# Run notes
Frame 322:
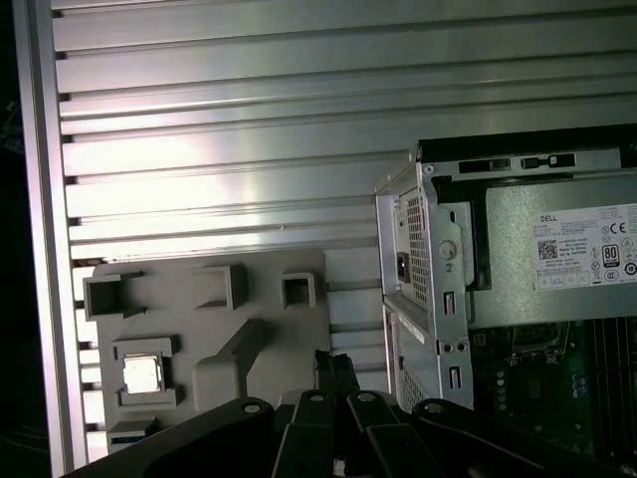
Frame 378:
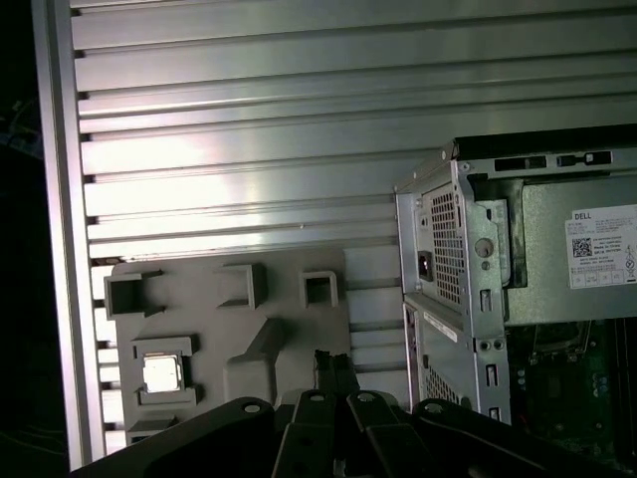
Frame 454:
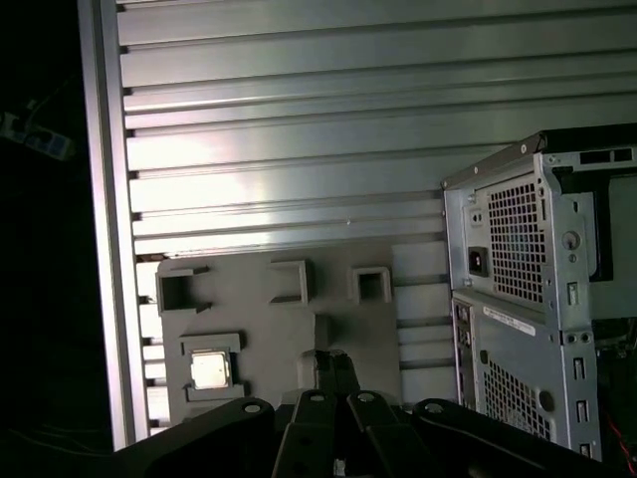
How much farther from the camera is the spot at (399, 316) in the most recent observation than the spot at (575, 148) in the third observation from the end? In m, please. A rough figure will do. 0.17
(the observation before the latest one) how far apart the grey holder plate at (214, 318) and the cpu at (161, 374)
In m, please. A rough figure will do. 0.07
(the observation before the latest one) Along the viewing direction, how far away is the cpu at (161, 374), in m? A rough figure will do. 0.36
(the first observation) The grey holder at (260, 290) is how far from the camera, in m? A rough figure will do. 0.37
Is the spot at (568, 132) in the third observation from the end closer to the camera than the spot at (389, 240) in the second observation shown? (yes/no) Yes
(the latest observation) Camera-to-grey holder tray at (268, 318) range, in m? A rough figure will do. 0.37
